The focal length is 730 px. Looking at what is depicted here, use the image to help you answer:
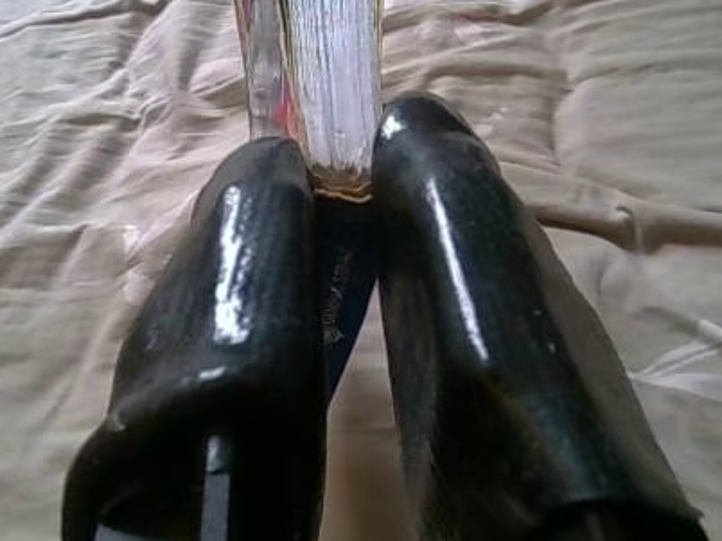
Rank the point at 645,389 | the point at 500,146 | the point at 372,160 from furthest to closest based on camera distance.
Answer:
the point at 500,146 > the point at 645,389 > the point at 372,160

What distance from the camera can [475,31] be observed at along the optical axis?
0.470 metres

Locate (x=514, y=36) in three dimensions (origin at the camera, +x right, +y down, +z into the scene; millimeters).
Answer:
(99, -152, 462)

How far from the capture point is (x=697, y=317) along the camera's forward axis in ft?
1.063

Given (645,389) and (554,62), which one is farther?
(554,62)

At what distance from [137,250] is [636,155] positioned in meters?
0.280

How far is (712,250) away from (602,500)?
0.308m

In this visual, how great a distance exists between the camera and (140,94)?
481 mm

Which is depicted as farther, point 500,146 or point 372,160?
point 500,146

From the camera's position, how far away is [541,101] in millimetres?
426

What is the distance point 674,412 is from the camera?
0.304m

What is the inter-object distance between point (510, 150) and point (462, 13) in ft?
0.442

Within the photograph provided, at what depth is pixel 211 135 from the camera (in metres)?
0.444

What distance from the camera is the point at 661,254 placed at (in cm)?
34.8

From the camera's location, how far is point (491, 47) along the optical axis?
0.458m

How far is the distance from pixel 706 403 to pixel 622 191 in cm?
12.0

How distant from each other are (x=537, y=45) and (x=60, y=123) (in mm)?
324

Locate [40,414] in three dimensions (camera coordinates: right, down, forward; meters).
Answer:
(-0.160, 0.071, 0.348)

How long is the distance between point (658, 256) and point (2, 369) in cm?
33.6

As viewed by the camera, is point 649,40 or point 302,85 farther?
point 649,40

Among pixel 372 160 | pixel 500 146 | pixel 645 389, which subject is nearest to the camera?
pixel 372 160

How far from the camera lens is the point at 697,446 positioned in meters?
0.294

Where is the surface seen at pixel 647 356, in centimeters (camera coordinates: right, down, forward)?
(12.5, 3.8, 31.9)
